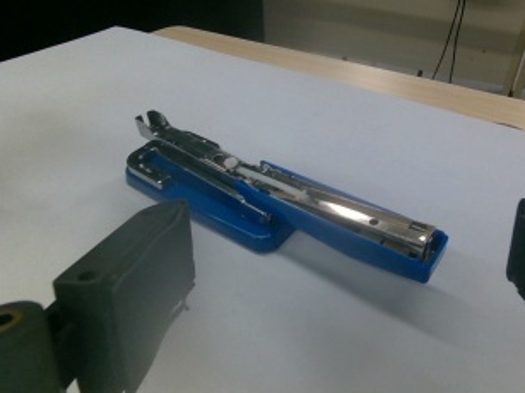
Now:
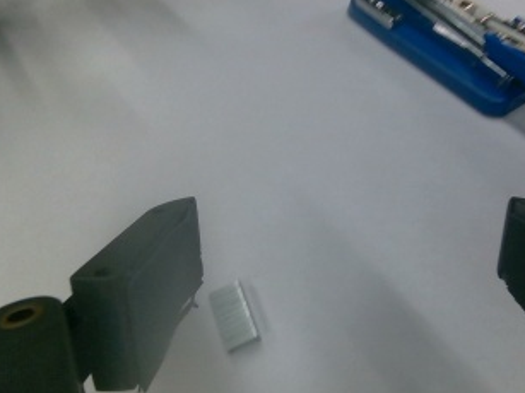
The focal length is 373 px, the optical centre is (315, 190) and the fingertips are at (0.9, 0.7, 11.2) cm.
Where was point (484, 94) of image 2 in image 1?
[253, 234]
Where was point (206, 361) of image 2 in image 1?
out of view
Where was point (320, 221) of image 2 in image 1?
out of view
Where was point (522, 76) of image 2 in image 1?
[275, 211]
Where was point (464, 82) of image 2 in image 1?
[233, 226]
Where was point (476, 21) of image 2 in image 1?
[227, 170]
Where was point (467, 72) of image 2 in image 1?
[235, 216]
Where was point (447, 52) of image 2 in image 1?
[216, 201]
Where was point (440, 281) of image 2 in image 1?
out of view
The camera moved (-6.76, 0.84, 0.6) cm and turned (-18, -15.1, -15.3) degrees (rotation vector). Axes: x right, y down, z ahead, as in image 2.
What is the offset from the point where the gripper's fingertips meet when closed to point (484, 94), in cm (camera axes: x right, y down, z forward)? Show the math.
Match in image 1: (253, 234)
Lens distortion: small
Without the rotation = (253, 234) rotated by (18, 15.1, 15.3) degrees = (358, 112)
Parallax in x = 358 - 484 = -126 px
Pixels from centre = 358 - 315 = 43 px
Depth = (focal length * move right - pixels from centre * move ahead) / parallax = (373 * (-6.76) - 43 * 0.6) / (-126) = (-2521.48 - 25.8) / (-126) = -2547.28 / (-126) = 20.2 cm
Right of the camera = (x - centre x) * depth / focal length = (484 - 315) * 20.2 / 373 = 9.2 cm
Down from the camera = (y - centre y) * depth / focal length = (94 - 190) * 20.2 / 373 = -5.2 cm
Offset = (right, down, depth) - fingertips = (9.2, -5.2, 20.2) - (0.9, 0.7, 11.2) = (8.3, -5.9, 9.0) cm
Between the fingers? no
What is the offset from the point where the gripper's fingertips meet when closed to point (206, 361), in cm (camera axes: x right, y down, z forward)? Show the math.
Match in image 1: out of view, so can't triangulate
Estimated depth ~ 14.2 cm
Right of the camera = (x - centre x) * depth / focal length = (206 - 315) * 14.2 / 373 = -4.1 cm
Down from the camera = (y - centre y) * depth / focal length = (361 - 190) * 14.2 / 373 = 6.5 cm
Offset = (right, down, depth) - fingertips = (-4.1, 6.5, 14.2) - (0.9, 0.7, 11.2) = (-5.0, 5.8, 3.0) cm
Between the fingers? no
